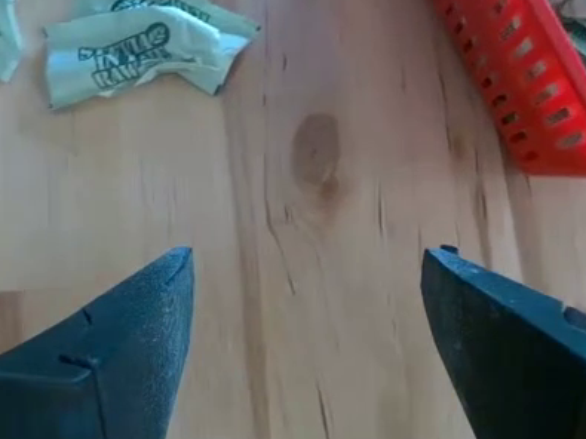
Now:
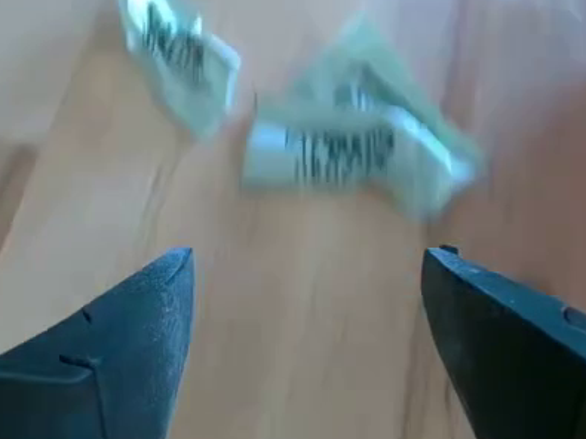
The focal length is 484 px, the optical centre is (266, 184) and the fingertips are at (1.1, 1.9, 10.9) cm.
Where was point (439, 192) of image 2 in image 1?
[222, 65]
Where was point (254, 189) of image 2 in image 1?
[64, 108]
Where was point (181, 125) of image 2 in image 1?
out of view
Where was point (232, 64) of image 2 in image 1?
[10, 6]
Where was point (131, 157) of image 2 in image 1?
out of view
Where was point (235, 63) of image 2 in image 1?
[12, 4]
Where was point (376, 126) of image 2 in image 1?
[153, 27]
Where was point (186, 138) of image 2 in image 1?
out of view
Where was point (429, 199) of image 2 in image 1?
[216, 74]
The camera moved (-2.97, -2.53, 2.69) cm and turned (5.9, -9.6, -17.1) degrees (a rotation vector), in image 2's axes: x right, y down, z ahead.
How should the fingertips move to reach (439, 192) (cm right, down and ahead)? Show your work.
Match in image 1: (222, 65)
Lens distortion: small
With the camera's turn undone = (222, 65) rotated by (-5.9, 9.6, 17.1) degrees = (331, 120)
Shift in x = 331 - 439 = -108 px
Pixels from centre = 331 - 266 = 65 px
Depth = (focal length × move right - pixels from centre × move ahead) / shift = (484 × (-2.97) - 65 × 2.69) / (-108) = (-1437.48 - 174.85) / (-108) = -1612.33 / (-108) = 14.9 cm
Right of the camera = (x - centre x) × depth / focal length = (439 - 266) × 14.9 / 484 = 5.3 cm
Down from the camera = (y - centre y) × depth / focal length = (192 - 184) × 14.9 / 484 = 0.2 cm
Offset = (right, down, depth) - fingertips = (5.3, 0.2, 14.9) - (1.1, 1.9, 10.9) = (4.2, -1.7, 4.0) cm
Between the fingers? no
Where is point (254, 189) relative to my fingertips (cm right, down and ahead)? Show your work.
Match in image 1: (64, 108)
Lens distortion: small
With the camera's turn undone = (64, 108) rotated by (-5.9, 9.6, 17.1) degrees = (177, 120)
Shift in x = 177 - 254 = -77 px
Pixels from centre = 177 - 266 = -89 px
Depth = (focal length × move right - pixels from centre × move ahead) / shift = (484 × (-2.97) - (-89) × 2.69) / (-77) = (-1437.48 - (-239.41)) / (-77) = -1198.07 / (-77) = 15.6 cm
Right of the camera = (x - centre x) × depth / focal length = (254 - 266) × 15.6 / 484 = -0.4 cm
Down from the camera = (y - centre y) × depth / focal length = (189 - 184) × 15.6 / 484 = 0.2 cm
Offset = (right, down, depth) - fingertips = (-0.4, 0.2, 15.6) - (1.1, 1.9, 10.9) = (-1.5, -1.7, 4.7) cm
Between the fingers? no
